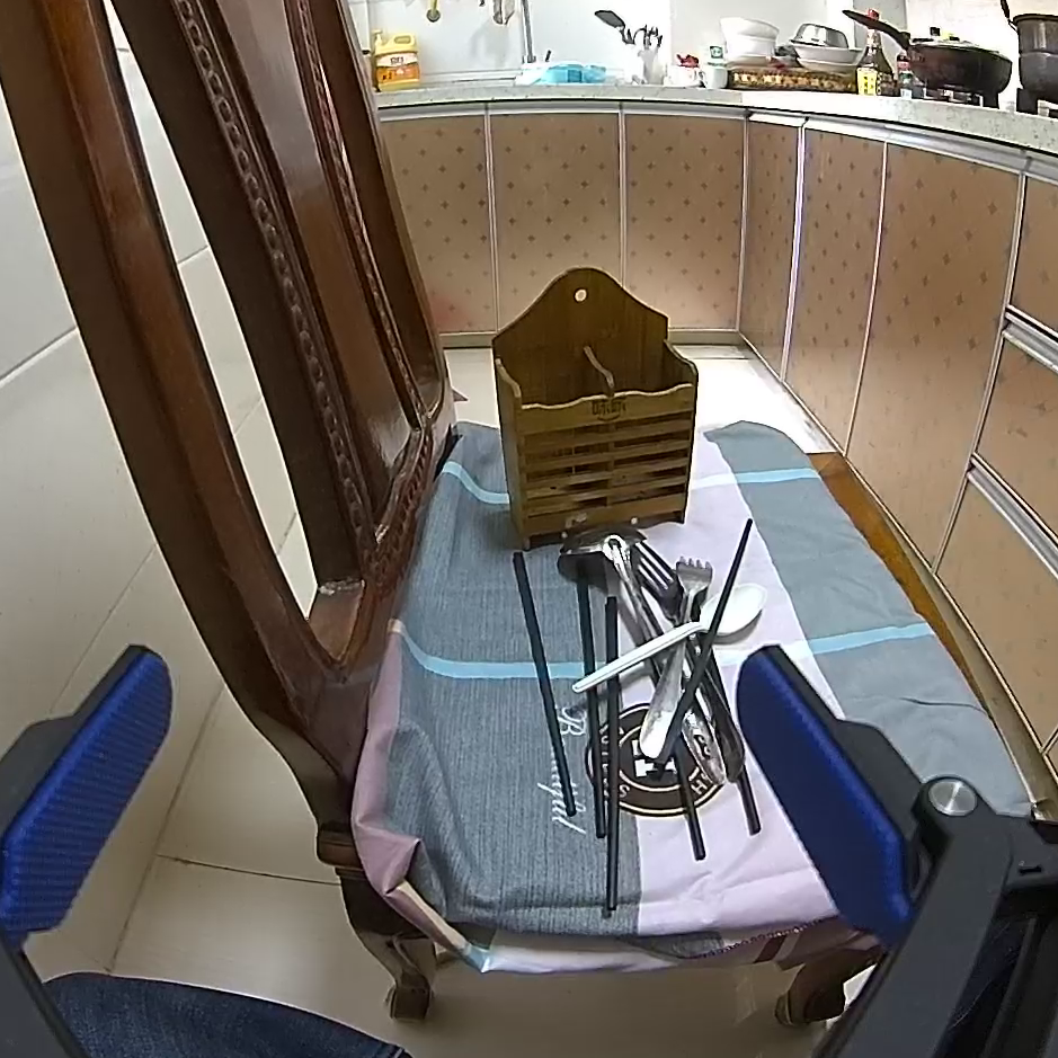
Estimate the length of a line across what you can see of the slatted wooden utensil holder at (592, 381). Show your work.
Physical span: about 14.5 cm
Edge pixels: (499, 413), (696, 389)
Span in the image = sqrt((696 - 499)^2 + (413 - 389)^2) = 198 px
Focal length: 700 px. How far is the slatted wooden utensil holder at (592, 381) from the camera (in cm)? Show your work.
Depth = focal length * physical span / span in the image = 700 * 14.5 / 198 = 51.3 cm
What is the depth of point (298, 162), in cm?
35.7
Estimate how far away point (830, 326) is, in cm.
133.3
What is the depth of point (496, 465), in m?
0.622
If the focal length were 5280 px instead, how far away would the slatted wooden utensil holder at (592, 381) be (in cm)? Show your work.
Depth = focal length * physical span / span in the image = 5280 * 14.5 / 198 = 386.7 cm
